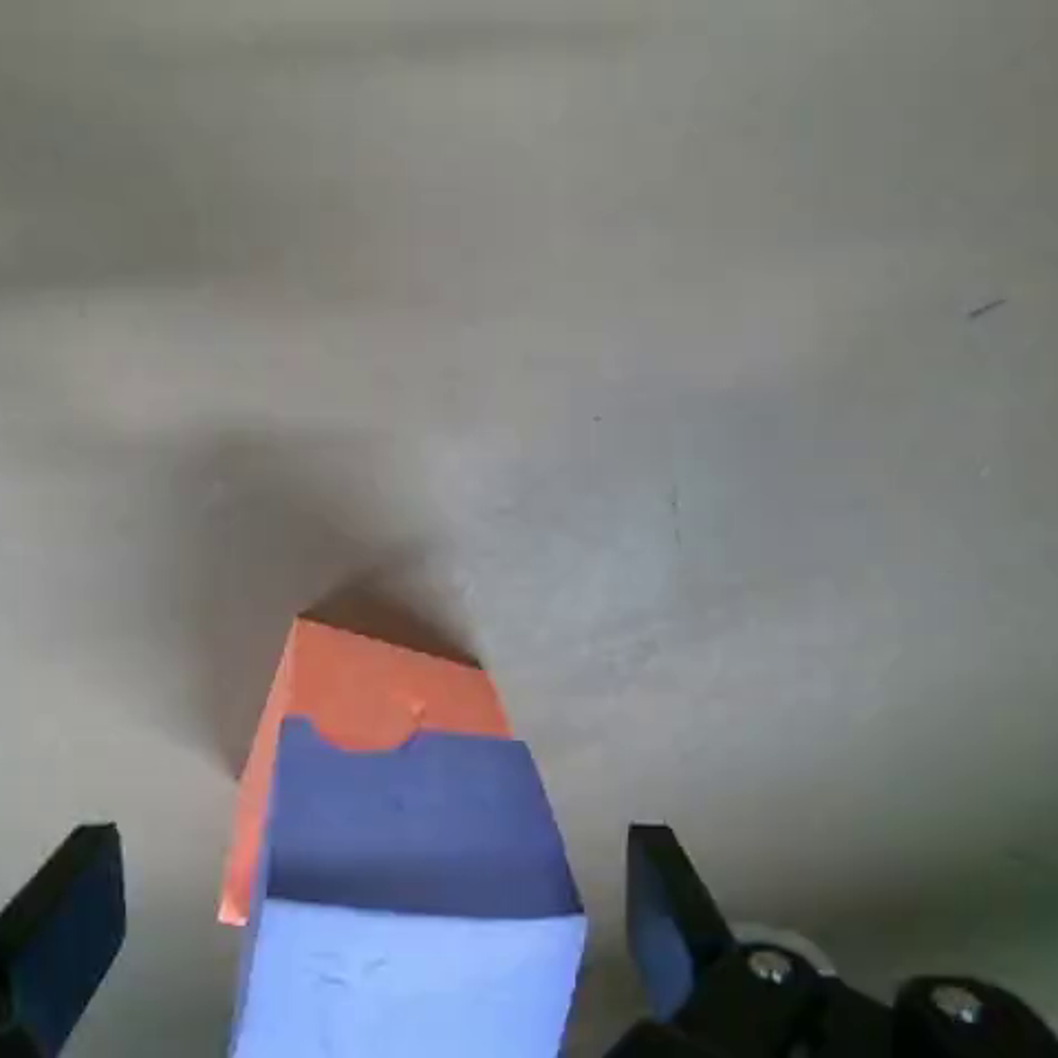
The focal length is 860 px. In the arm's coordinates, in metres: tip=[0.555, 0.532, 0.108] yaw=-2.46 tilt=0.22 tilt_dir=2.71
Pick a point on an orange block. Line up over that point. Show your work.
Orange block: pixel (369, 693)
Going straight down, the gripper lands at: (381, 831)
Error right in the image ≈ 0.000 m
Error up in the image ≈ -0.002 m
Image right, in the arm's axes = (cos(yaw), sin(yaw)) = (cos(-2.46), sin(-2.46)) = (-0.777, -0.630)
Image up, in the arm's axes = (-sin(yaw), cos(yaw)) = (0.630, -0.777)
Move = error right * image right + error up * image up = 0.000 * (-0.777, -0.630) + (-0.002) * (0.630, -0.777) = (-0.001, 0.002) m
Target = tip + move = (0.555, 0.532) + (-0.001, 0.002) = (0.554, 0.534) m
Length of the move = sqrt((-0.001)^2 + 0.002^2) = 0.002 m
Lined up to begin with (within 0.02 m)? 0.002 < 0.02, so yes
